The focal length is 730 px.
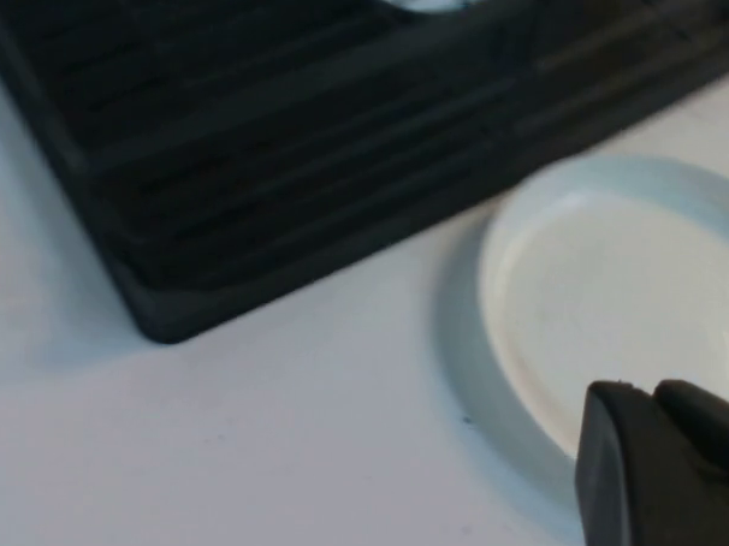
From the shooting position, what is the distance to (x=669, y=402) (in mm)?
105

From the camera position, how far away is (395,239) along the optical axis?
37.7cm

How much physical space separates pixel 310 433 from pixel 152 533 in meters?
0.076

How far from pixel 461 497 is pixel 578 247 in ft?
0.478

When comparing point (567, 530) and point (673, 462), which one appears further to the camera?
point (567, 530)

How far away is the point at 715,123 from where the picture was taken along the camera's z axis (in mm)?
438

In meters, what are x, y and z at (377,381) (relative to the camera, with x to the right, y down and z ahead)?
(0.006, 0.051, 0.338)

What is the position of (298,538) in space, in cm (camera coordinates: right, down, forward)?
(-2.7, 10.8, 29.7)

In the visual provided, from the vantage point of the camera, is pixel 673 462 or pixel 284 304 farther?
pixel 284 304

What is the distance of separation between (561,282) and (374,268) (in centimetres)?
9.4

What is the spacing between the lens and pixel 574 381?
0.336m

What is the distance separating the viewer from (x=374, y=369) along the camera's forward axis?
34.2 centimetres

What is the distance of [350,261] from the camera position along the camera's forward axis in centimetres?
36.9

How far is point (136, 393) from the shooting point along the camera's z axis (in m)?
0.328

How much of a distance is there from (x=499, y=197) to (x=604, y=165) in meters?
0.056

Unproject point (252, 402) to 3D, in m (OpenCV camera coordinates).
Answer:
(-0.051, 0.059, 0.329)

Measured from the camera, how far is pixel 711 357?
1.133 feet

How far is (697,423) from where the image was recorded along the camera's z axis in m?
0.097

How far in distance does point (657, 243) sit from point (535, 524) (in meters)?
0.164

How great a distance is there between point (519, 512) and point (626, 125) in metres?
0.241

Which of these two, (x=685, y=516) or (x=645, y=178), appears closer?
(x=685, y=516)
